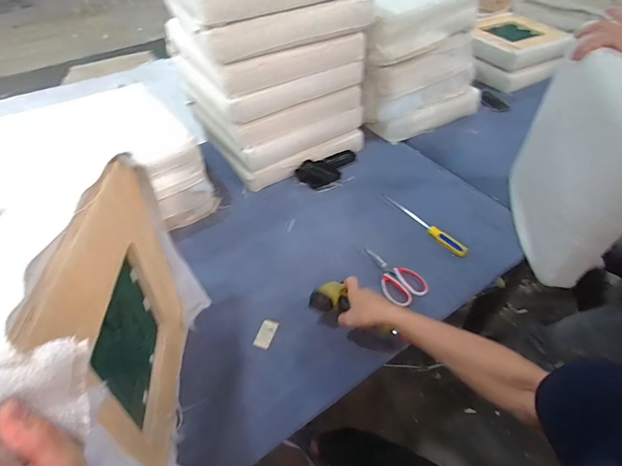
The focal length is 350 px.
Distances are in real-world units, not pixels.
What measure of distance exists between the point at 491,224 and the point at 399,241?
257mm

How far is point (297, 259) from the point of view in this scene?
93.9 cm

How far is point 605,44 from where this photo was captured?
0.706 m

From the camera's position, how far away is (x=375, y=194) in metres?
1.061

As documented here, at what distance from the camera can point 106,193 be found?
1.510ft

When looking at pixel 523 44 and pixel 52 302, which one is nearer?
pixel 52 302

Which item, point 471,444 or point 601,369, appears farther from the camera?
point 471,444

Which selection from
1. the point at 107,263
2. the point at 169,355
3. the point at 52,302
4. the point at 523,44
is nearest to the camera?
the point at 52,302

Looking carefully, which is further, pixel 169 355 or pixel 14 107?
pixel 14 107

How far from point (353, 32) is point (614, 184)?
704mm

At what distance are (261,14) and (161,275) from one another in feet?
1.990

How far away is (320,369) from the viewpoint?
0.681 meters

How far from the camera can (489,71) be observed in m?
1.515

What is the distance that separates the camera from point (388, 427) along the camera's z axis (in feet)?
4.417

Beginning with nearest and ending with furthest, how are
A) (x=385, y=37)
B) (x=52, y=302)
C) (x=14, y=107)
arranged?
1. (x=52, y=302)
2. (x=385, y=37)
3. (x=14, y=107)

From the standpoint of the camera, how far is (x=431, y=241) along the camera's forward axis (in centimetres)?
92.6

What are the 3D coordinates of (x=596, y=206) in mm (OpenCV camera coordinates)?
(538, -50, 640)

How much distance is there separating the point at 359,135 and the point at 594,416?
40.94 inches

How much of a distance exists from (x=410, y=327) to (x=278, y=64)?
0.711 metres

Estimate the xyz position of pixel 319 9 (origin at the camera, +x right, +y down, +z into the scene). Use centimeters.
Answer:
(2.0, -52.9, 83.2)

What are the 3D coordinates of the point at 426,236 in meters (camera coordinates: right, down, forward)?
(0.313, 0.011, 0.937)

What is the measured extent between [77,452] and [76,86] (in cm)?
225.7

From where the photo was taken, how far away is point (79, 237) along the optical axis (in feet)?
1.287
